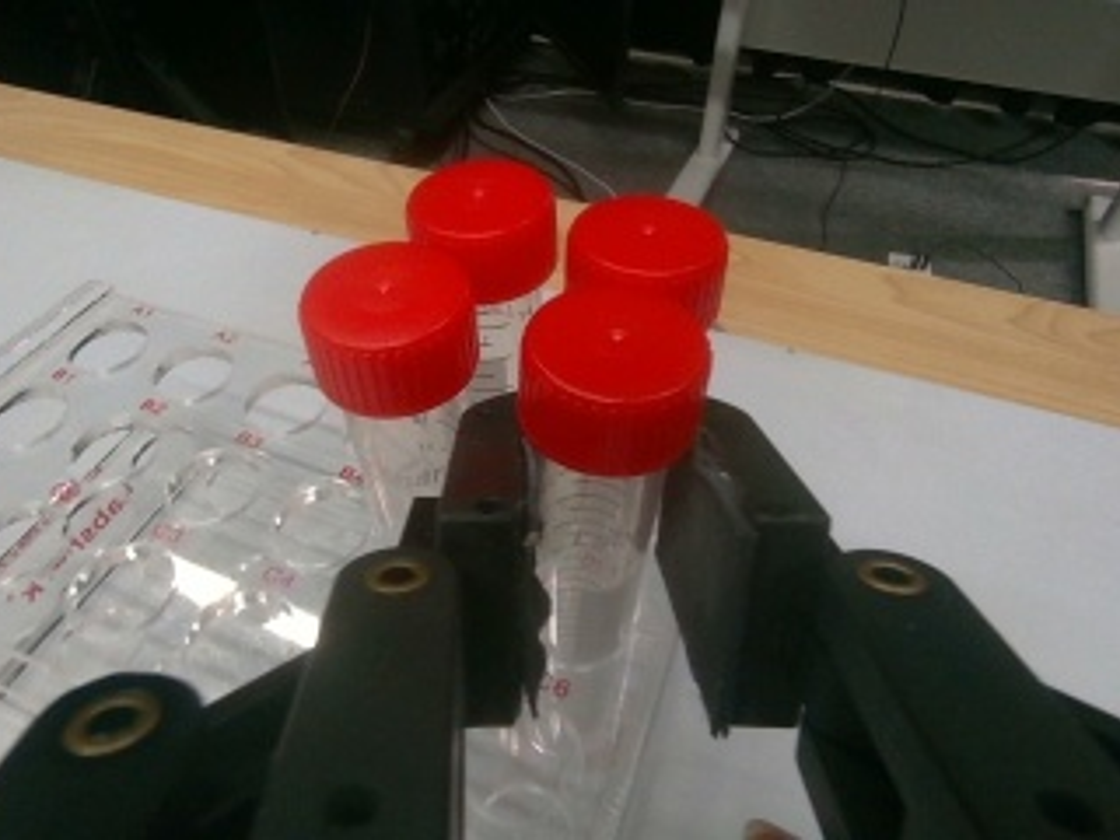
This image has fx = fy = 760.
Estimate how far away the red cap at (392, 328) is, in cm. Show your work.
Actual size ≈ 1.9 cm
Opposite edges: (311, 349), (474, 308)
Apparent size = √((474 − 311)² + (349 − 308)²) = 168 px
Depth = focal length × actual size ÷ apparent size = 760 × 1.9 ÷ 168 = 8.6 cm
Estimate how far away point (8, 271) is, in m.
0.31
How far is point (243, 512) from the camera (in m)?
0.14
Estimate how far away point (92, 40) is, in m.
1.31
